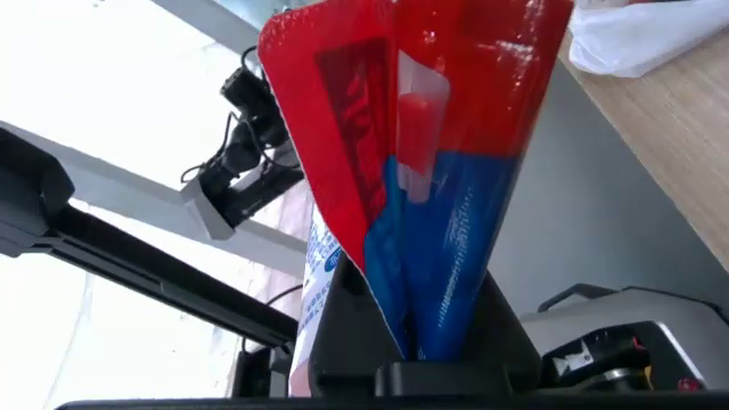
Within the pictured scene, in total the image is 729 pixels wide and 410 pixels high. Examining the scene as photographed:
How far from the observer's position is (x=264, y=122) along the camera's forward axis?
0.607m

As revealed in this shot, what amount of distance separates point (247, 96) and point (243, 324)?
0.343m

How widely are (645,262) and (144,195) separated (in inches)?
73.48

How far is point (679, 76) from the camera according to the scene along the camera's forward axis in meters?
0.446

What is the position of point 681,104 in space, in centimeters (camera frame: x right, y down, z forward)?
(36.6, -11.4, 43.1)

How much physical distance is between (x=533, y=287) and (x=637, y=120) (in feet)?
3.037

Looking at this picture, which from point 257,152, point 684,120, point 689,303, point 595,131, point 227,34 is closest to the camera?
point 684,120

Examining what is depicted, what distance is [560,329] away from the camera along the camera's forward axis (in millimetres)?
1039

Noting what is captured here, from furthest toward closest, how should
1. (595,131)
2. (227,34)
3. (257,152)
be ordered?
(227,34) → (595,131) → (257,152)

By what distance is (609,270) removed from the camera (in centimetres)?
110.4

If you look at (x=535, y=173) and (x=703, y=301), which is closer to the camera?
(x=703, y=301)

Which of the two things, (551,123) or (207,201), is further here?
(551,123)

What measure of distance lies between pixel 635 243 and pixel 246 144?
3.598 ft

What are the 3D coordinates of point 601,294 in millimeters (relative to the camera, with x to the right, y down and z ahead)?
(656, 257, 1031)

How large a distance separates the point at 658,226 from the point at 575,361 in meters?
0.444

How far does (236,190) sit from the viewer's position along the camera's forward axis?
2.274 ft

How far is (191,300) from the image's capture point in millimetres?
355

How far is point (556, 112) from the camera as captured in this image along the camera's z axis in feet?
4.992

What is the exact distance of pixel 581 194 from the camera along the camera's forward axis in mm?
1284

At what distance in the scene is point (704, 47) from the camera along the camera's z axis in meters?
0.436

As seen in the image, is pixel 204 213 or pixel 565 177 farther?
pixel 565 177

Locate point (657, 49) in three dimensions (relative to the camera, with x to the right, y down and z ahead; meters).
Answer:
(0.348, -0.182, 0.443)

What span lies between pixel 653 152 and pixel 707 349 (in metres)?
0.627
